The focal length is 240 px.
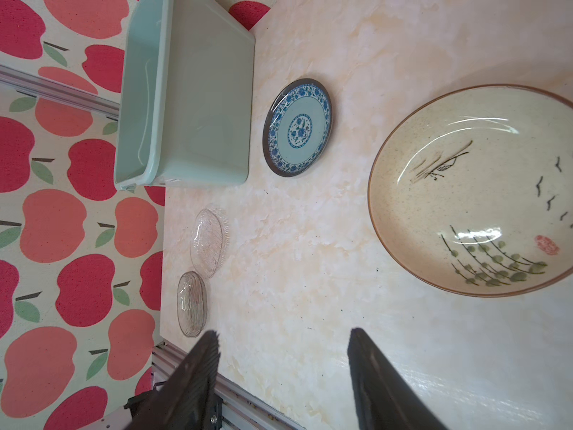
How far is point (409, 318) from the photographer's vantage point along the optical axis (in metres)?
0.278

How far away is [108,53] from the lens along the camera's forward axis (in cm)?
59.0

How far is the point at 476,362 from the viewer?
0.776 feet

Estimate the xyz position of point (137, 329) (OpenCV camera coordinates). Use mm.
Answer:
(-478, 341, 776)

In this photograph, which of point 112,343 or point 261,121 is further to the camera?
point 112,343

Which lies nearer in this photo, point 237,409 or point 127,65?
point 237,409

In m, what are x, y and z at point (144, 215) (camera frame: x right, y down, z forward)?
(-0.491, 0.001, 0.824)

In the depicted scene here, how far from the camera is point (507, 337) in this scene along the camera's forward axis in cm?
22.2

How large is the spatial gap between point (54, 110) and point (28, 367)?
0.644m

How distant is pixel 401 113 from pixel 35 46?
2.732 ft

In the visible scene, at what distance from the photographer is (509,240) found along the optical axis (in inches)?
8.56

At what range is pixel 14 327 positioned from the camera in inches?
23.00

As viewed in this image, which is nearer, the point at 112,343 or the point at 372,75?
the point at 372,75

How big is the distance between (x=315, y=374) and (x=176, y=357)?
52.1 cm

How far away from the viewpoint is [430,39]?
273 mm

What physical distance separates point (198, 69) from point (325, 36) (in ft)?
0.710

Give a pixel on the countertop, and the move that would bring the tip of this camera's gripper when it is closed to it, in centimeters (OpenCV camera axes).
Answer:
(307, 261), offset (3.5, 2.0, 28.3)

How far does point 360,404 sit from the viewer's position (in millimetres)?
86
